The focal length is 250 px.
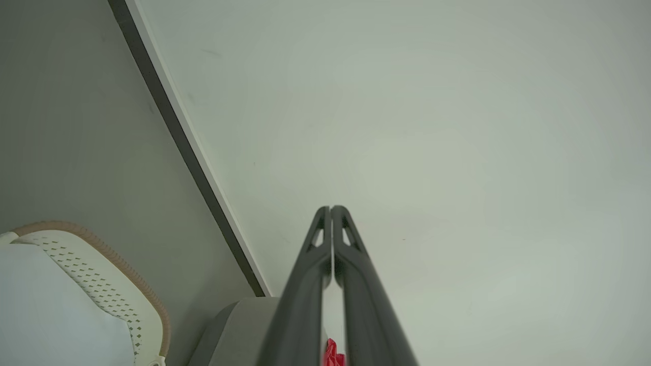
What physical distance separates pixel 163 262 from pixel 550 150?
0.943m

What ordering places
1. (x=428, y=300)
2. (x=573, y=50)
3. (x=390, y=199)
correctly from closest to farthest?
(x=573, y=50) → (x=390, y=199) → (x=428, y=300)

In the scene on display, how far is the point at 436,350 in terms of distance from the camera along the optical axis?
1.103 meters

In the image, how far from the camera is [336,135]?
619mm

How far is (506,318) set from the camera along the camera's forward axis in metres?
0.919

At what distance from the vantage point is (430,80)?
0.527m

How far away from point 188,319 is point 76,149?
0.474 m

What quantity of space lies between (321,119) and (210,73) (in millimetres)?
274

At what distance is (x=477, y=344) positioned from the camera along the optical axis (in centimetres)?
103.6

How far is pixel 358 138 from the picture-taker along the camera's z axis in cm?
61.5

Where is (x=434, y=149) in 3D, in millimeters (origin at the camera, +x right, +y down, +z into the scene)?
(274, -64, 607)

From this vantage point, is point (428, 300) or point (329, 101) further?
point (428, 300)

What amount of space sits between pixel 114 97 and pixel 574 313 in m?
1.563

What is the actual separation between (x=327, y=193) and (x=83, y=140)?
536 millimetres

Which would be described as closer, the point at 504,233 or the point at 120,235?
the point at 120,235

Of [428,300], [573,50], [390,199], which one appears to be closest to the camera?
[573,50]

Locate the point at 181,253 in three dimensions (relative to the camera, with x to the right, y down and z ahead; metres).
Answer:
(-0.359, 0.201, 0.640)

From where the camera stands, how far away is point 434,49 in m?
0.494

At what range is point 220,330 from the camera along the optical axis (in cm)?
60.3

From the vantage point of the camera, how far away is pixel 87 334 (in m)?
0.350

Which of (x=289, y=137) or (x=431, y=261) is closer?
(x=289, y=137)

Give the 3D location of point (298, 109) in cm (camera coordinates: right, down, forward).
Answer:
(-5.5, -15.8, 59.5)

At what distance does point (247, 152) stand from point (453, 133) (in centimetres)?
51.6
